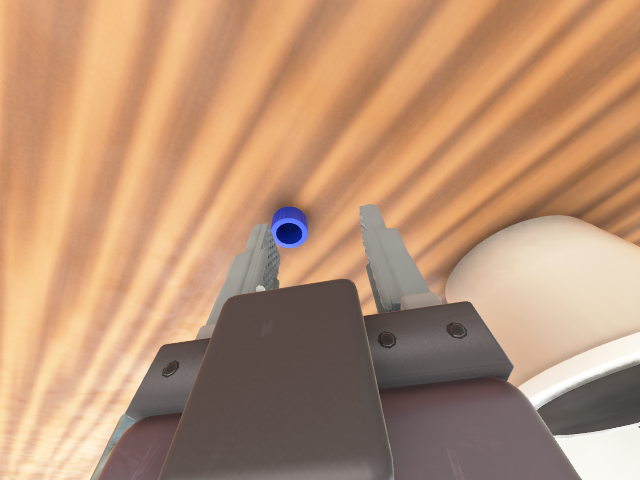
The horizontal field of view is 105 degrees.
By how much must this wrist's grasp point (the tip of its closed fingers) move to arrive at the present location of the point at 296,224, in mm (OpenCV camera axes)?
(-16, -7, 25)

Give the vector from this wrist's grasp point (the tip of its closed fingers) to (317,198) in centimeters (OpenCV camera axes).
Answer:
(0.0, -2.8, 3.4)

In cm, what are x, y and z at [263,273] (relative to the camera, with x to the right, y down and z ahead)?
(-2.7, 1.6, 11.9)

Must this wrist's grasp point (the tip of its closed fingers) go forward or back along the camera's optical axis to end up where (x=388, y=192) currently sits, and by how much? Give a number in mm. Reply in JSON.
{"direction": "forward", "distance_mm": 35}

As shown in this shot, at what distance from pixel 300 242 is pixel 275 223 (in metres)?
0.03

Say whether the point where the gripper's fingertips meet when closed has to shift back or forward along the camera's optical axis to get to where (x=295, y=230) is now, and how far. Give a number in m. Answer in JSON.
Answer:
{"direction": "forward", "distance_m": 0.048}

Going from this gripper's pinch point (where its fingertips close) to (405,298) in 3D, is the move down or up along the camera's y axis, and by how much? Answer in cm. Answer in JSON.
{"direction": "down", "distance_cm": 2.5}

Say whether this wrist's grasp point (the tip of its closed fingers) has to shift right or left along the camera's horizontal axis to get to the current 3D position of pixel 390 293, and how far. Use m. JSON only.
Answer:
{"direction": "right", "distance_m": 0.027}

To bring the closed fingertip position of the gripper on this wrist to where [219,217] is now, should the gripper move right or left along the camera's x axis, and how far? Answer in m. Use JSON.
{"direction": "left", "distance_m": 0.078}

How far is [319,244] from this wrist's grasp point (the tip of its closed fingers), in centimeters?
6.2

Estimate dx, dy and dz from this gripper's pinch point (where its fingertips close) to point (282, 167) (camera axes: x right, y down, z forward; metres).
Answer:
(-0.025, -0.047, 0.017)

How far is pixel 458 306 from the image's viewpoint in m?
0.07

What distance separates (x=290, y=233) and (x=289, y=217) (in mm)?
28

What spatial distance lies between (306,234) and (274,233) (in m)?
0.02

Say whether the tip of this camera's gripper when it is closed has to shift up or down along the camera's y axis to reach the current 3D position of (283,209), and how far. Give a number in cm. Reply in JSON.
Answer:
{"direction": "up", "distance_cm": 1.9}

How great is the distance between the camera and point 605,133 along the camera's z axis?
17.8cm

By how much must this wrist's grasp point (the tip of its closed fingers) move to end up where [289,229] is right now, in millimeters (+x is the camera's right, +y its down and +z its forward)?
(-24, -4, 47)

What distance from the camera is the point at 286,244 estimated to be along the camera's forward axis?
0.19 m

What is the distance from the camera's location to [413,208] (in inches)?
8.03

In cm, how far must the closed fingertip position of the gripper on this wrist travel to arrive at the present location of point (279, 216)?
4.1
